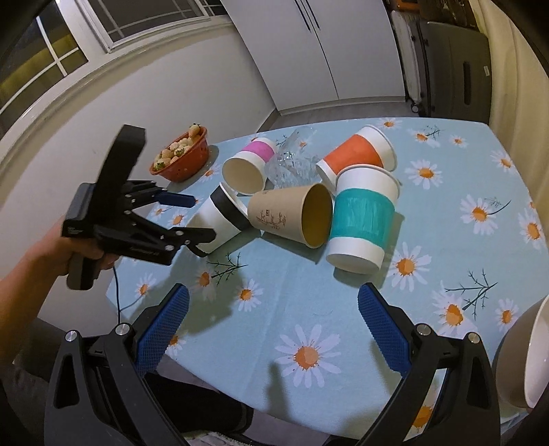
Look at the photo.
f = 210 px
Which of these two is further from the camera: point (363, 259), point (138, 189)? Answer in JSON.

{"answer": "point (138, 189)"}

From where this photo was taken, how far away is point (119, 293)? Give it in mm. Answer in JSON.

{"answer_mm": 348}

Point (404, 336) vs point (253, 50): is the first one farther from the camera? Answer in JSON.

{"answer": false}

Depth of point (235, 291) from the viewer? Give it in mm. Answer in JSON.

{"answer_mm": 250}

